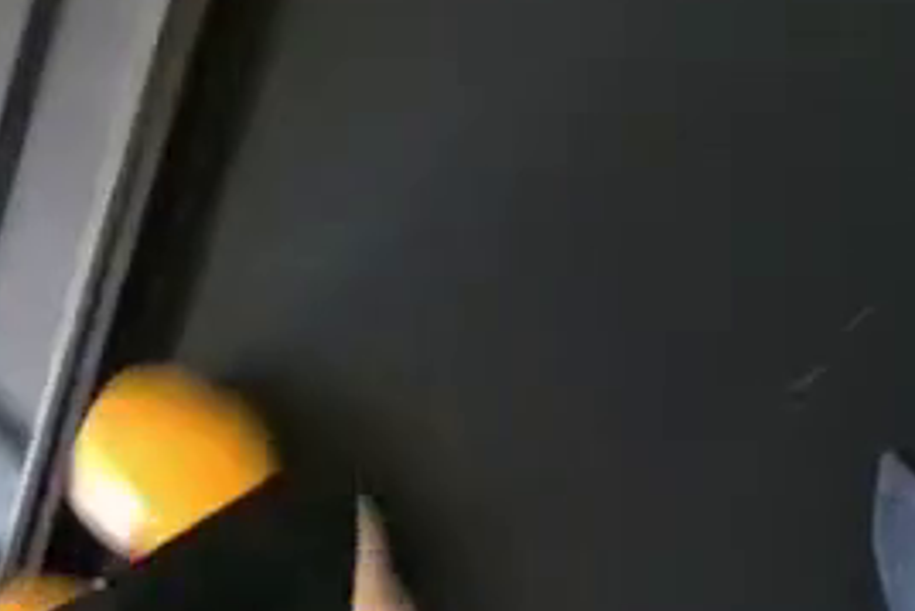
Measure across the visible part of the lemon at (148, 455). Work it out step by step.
Real size ≈ 6.5 cm
Edges: (69, 506), (236, 400)
Size in the image = √((236 − 69)² + (506 − 400)²) = 198 px
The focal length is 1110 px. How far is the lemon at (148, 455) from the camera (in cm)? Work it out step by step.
Depth = focal length × real size ÷ size in the image = 1110 × 6.5 ÷ 198 = 36.4 cm
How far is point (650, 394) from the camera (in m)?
0.325
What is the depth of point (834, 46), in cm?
29.1
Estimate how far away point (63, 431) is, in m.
0.421
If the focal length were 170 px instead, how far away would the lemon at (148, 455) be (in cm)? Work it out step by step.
Depth = focal length × real size ÷ size in the image = 170 × 6.5 ÷ 198 = 5.6 cm
